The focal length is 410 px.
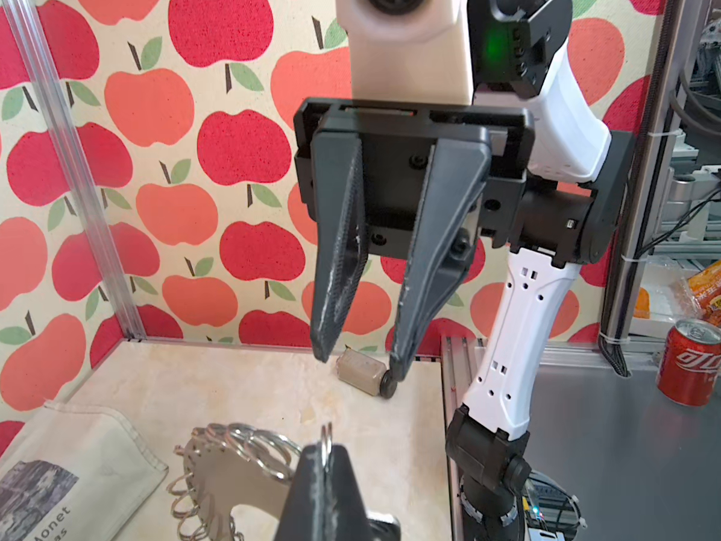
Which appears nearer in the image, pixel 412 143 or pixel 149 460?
pixel 412 143

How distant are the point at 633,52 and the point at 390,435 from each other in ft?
2.095

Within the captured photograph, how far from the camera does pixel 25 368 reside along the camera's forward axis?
2.339ft

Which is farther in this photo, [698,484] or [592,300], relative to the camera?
[592,300]

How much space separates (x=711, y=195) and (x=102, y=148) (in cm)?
105.6

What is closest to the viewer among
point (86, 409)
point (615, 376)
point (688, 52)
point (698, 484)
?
point (688, 52)

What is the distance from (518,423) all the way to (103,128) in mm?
844

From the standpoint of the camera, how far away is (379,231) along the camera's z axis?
0.196m

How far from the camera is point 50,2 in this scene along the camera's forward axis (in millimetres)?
642

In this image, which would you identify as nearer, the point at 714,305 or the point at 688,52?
the point at 688,52

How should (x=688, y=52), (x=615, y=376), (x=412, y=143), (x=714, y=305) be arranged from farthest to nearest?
(x=714, y=305), (x=615, y=376), (x=688, y=52), (x=412, y=143)

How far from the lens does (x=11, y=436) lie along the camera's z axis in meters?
0.693

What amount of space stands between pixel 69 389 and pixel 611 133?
1.001 m

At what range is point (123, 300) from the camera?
91.8 cm

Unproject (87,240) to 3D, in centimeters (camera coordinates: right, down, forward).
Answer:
(-60.4, -6.1, 83.5)

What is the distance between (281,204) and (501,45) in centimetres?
57.5

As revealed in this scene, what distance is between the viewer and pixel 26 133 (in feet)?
2.243

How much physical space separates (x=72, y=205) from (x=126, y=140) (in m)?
0.190

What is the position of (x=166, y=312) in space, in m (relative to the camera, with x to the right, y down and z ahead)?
(-0.472, 0.093, 0.945)

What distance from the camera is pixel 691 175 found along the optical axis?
2.135ft

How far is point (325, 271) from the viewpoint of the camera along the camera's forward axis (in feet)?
0.461

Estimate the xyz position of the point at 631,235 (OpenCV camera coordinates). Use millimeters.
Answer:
(424, -56, 685)

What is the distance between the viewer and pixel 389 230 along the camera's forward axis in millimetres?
194
